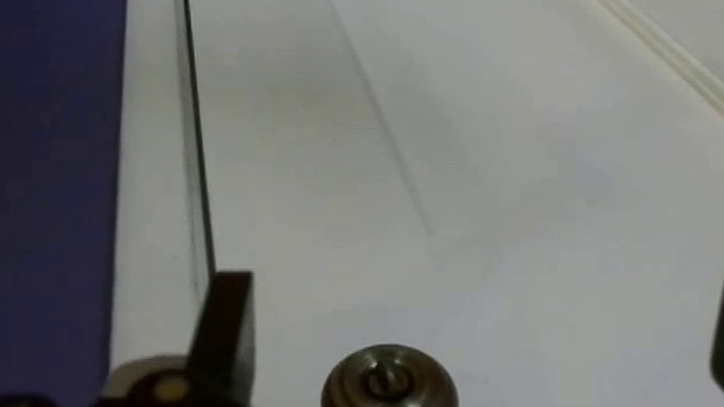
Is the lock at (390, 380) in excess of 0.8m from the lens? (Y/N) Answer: N
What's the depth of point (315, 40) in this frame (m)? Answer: about 0.710m
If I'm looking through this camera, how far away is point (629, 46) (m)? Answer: about 0.765m
